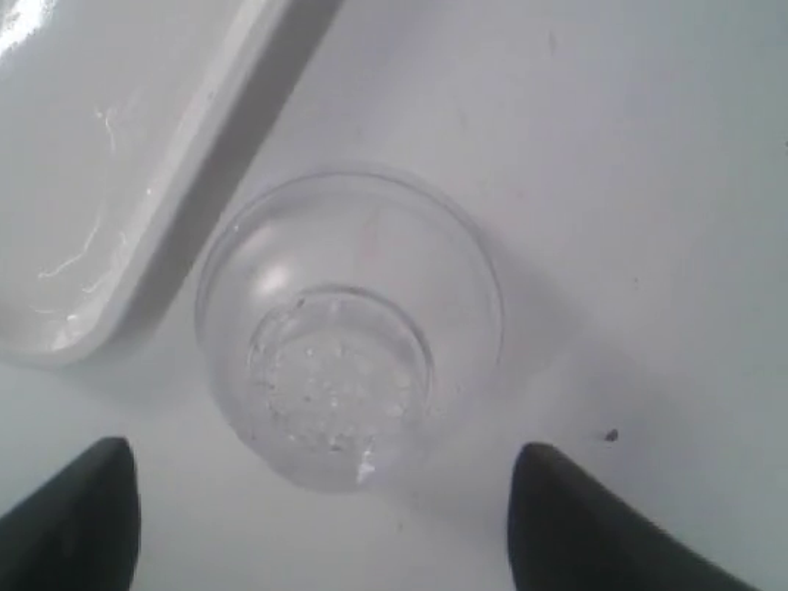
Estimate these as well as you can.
[request] Project the fingertip-to-white tray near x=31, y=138 vector onto the approach axis: how long is it? Tell me briefly.
[reply] Around 11.5 cm to go.
[request] If you want to line up with the white tray, is it a left or a right move? Tell me briefly.
[reply] Going by the photo, left.
[request] End effector frame, image vertical: up or down toward the white tray? Tell me briefly.
[reply] Camera frame says up.
